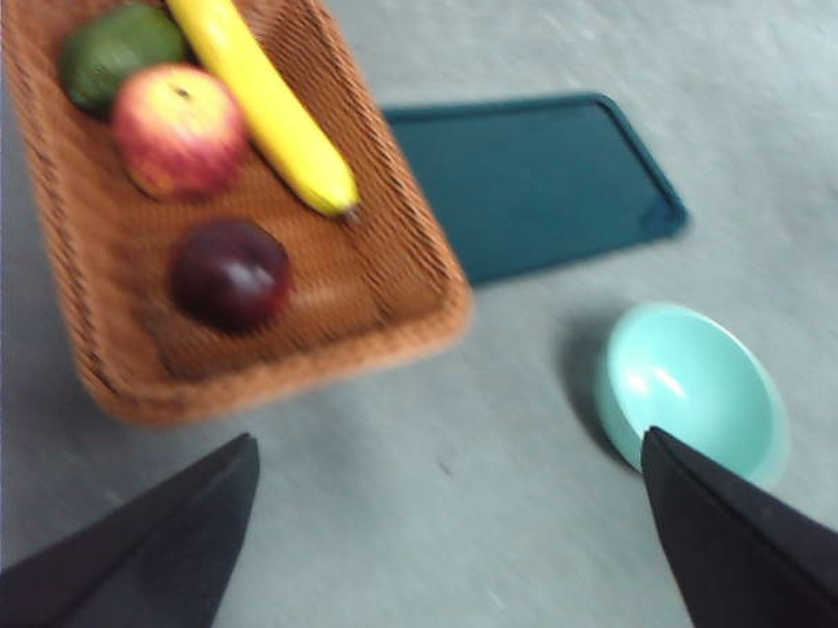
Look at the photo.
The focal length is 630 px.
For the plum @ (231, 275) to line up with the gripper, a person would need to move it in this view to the right.
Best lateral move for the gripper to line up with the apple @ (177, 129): left.
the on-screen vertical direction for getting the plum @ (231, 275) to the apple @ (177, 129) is up
